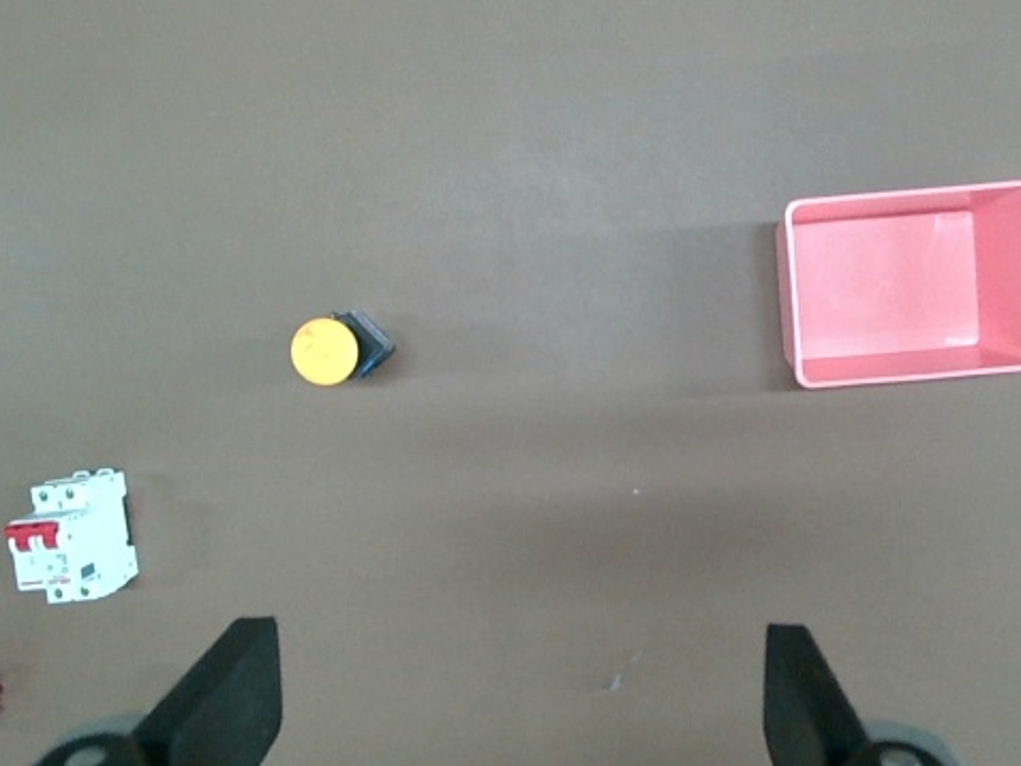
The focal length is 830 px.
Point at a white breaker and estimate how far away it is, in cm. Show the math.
Pixel: (69, 542)
Opposite edges: (61, 480), (80, 601)
Span in pixels = sqrt((80 - 61)^2 + (601 - 480)^2) = 122 px
Physical span: about 7.8 cm
Depth = focal length * physical span / span in pixels = 830 * 7.8 / 122 = 53.1 cm
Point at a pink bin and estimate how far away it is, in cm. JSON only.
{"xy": [917, 283], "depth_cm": 54.2}
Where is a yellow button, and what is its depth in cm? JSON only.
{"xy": [334, 351], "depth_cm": 47.0}
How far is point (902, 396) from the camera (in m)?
0.55
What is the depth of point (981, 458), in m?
0.55
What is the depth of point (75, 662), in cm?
58.1
